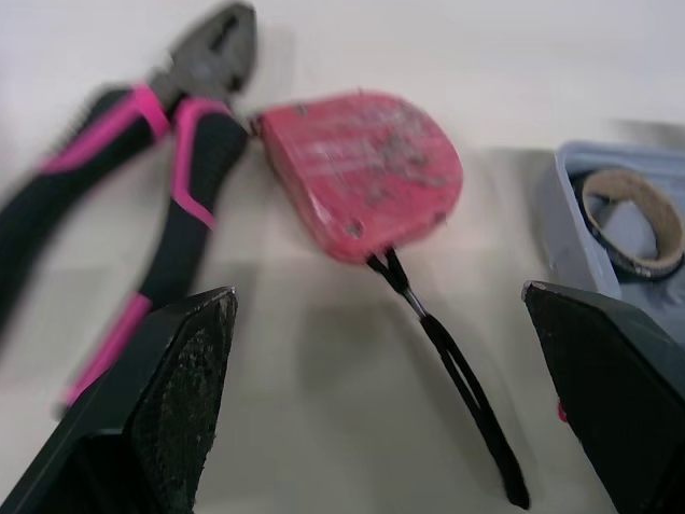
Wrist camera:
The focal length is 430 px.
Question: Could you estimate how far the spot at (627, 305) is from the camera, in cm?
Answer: Around 7.6 cm.

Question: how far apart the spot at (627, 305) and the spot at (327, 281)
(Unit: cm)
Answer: I get 7.3 cm.

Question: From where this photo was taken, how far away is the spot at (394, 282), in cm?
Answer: I'd estimate 12.4 cm.

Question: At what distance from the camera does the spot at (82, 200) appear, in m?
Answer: 0.118 m or so.

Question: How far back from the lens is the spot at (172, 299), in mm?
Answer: 103 mm or so.

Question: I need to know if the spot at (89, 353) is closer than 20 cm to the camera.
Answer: Yes

